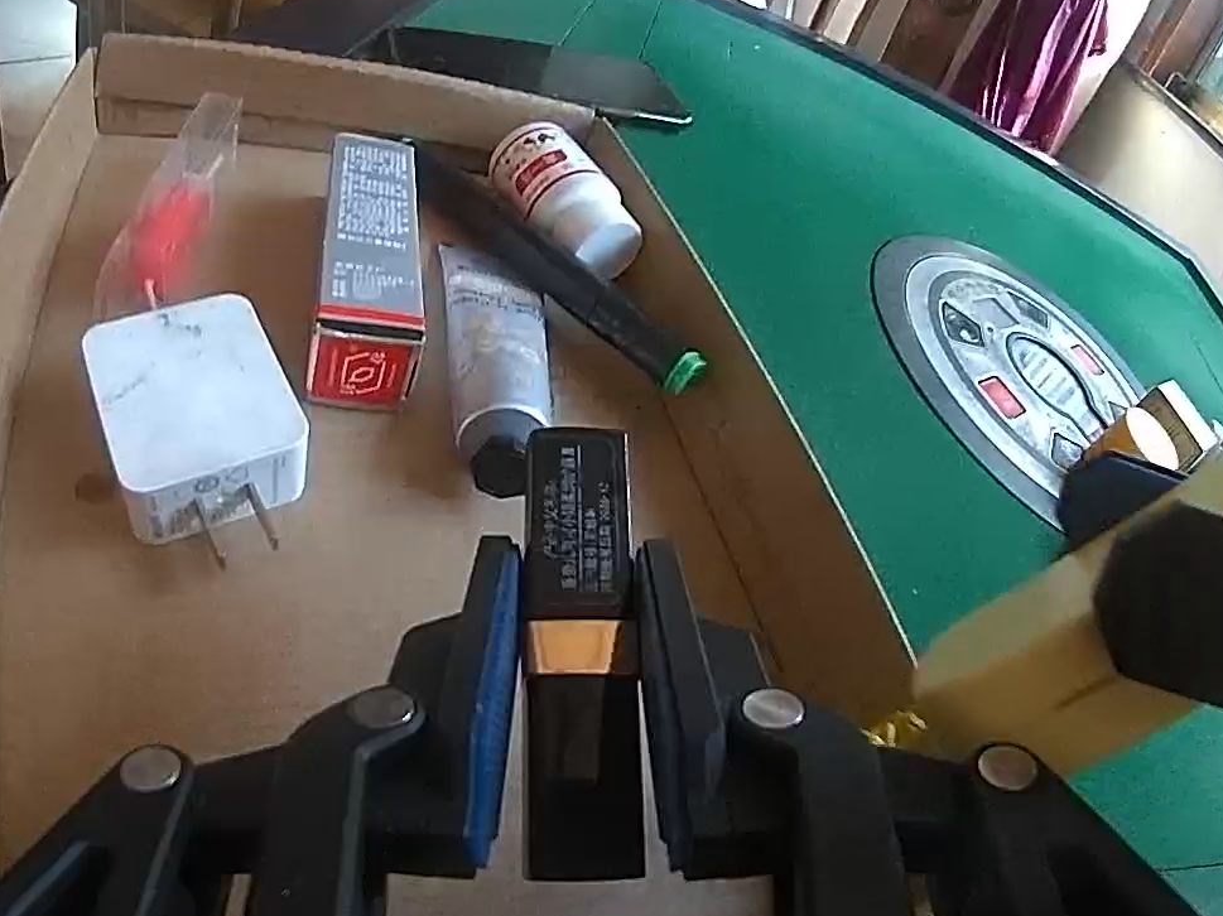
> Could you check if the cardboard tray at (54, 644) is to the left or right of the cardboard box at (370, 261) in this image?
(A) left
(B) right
(A) left
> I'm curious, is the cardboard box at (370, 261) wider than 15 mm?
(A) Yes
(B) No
(A) Yes
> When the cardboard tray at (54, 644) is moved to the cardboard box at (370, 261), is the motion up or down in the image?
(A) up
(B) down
(A) up
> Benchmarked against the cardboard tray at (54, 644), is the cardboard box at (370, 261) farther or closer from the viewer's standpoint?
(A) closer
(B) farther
(B) farther
